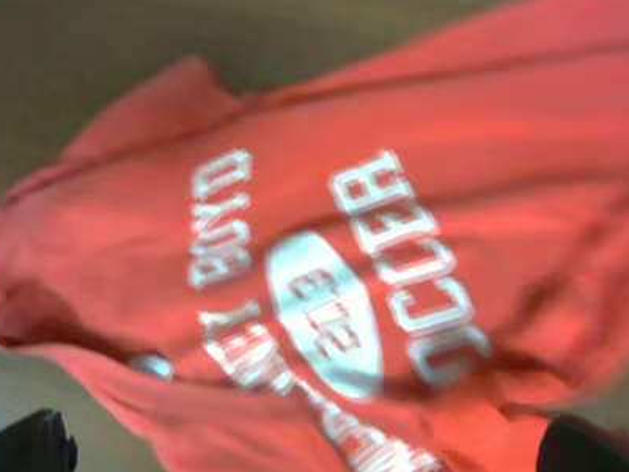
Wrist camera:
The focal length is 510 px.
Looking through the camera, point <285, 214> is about 15 in away.
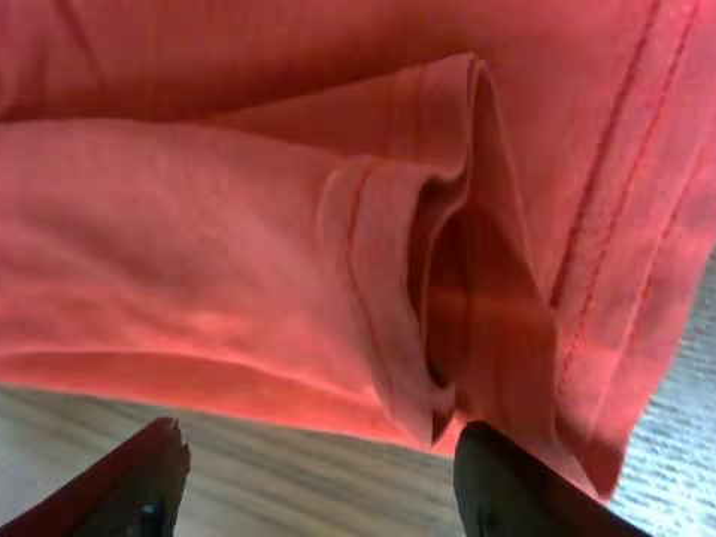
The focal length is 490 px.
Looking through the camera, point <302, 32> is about 4 in away.
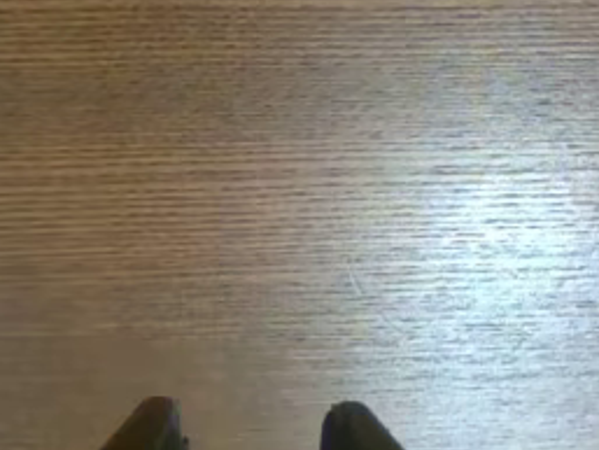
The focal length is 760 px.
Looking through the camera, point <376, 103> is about 7 in away.
